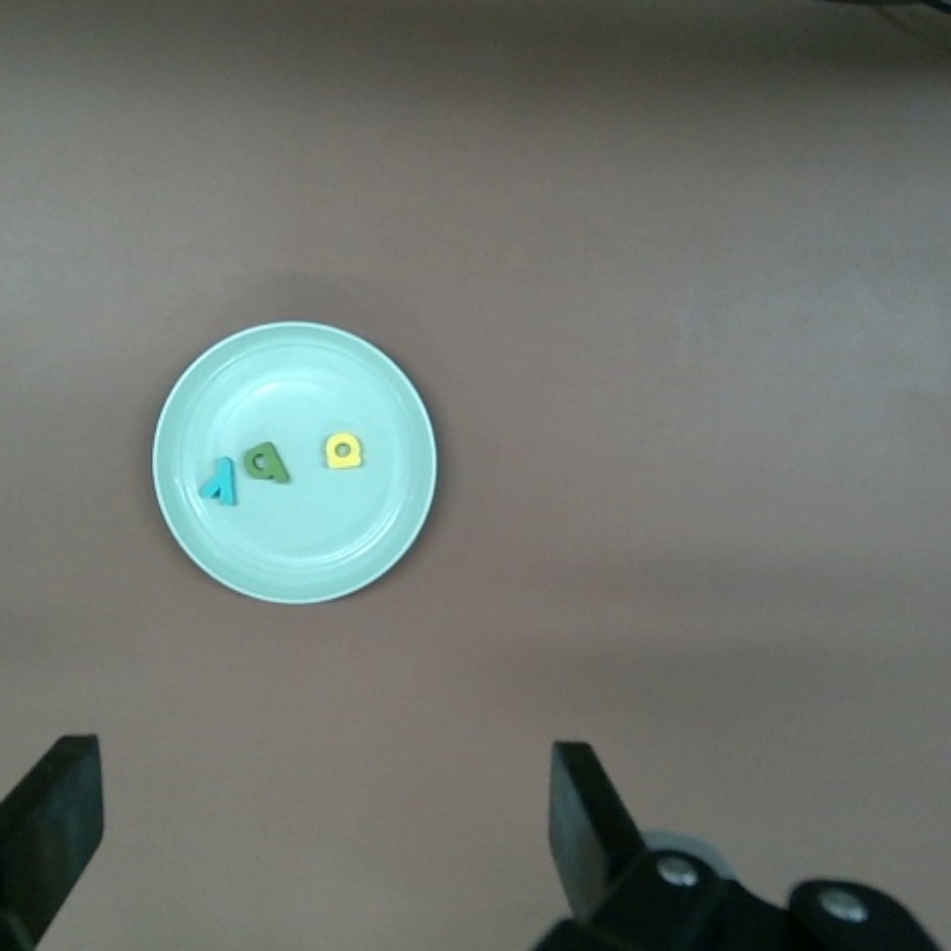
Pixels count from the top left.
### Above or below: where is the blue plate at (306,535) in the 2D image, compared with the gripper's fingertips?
above

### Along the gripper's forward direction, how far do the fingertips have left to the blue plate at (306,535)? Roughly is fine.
399 millimetres

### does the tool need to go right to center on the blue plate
no

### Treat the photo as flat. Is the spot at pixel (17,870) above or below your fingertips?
below

